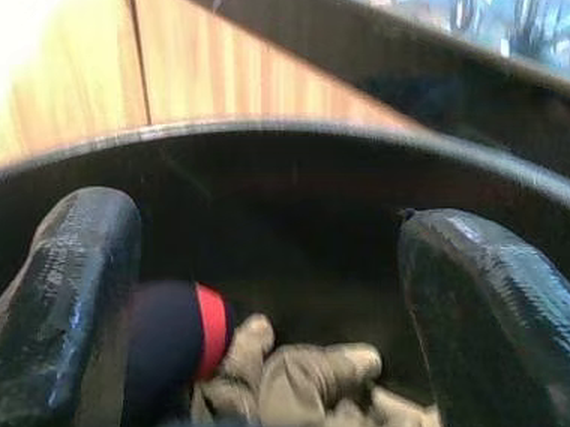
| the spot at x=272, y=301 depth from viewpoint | 13 inches. |
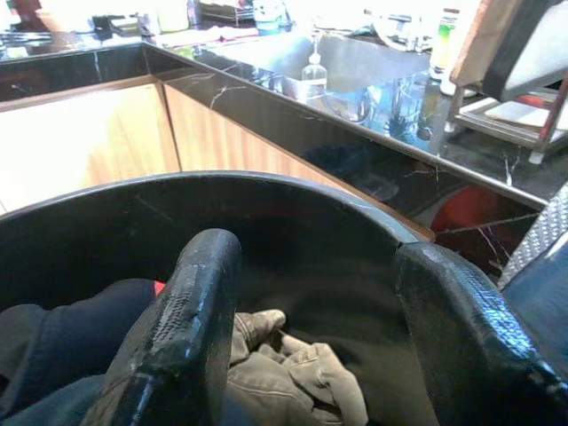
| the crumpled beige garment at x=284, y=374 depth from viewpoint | 10 inches. |
